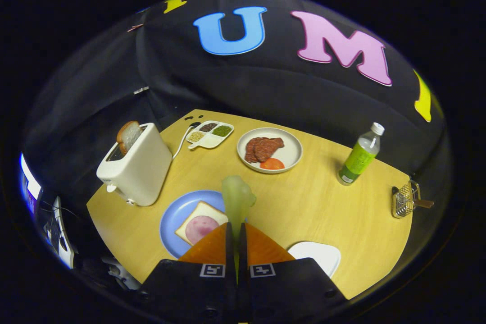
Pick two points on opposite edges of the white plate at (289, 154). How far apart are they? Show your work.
Real size: about 20.9 cm
Opposite edges: (237, 150), (302, 150)
Size in the image = 302 - 237 = 65 px
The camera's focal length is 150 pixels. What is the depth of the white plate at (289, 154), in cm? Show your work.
Depth = focal length * real size / size in the image = 150 * 20.9 / 65 = 48.2 cm
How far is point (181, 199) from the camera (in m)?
0.343
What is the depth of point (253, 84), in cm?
51.9
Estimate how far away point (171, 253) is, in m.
0.237
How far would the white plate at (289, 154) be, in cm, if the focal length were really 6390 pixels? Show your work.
Depth = focal length * real size / size in the image = 6390 * 20.9 / 65 = 2054.6 cm
